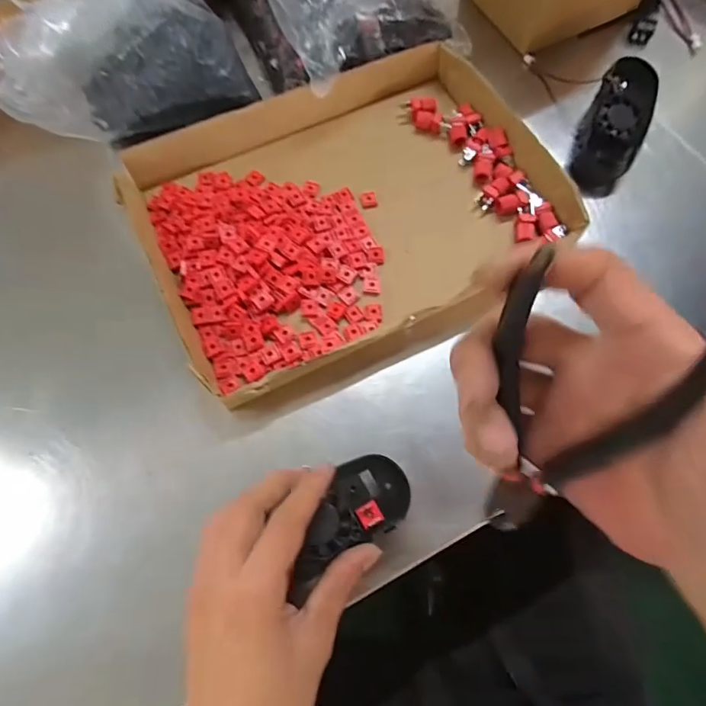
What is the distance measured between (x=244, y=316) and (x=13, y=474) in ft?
1.485

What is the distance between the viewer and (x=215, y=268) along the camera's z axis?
0.354 m

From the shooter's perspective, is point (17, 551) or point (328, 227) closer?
point (328, 227)

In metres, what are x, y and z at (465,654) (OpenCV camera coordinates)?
(0.112, 0.301, 0.453)

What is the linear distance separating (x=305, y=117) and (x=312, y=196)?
7.3cm

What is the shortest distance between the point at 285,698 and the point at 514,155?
41.2cm

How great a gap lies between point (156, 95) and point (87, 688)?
0.751 m

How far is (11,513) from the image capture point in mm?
564

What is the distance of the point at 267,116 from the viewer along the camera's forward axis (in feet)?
1.291

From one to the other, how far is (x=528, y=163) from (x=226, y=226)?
0.845ft

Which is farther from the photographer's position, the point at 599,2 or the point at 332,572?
the point at 599,2

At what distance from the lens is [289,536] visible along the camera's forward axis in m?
0.238

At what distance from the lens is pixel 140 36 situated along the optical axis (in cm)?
38.2

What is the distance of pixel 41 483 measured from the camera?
0.597 metres

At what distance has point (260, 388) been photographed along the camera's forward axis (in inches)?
12.01

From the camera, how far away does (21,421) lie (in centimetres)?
57.0

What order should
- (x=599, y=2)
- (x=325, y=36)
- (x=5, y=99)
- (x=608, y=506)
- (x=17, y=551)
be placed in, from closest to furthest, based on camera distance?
(x=608, y=506)
(x=5, y=99)
(x=325, y=36)
(x=599, y=2)
(x=17, y=551)

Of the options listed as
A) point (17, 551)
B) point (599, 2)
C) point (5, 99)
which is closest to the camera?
point (5, 99)

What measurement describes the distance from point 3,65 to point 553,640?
64.1cm

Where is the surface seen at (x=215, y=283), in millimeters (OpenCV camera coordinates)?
(-106, -54, 350)

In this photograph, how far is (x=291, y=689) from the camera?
0.216 m

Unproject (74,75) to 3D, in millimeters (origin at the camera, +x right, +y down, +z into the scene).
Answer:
(-236, -234, 384)
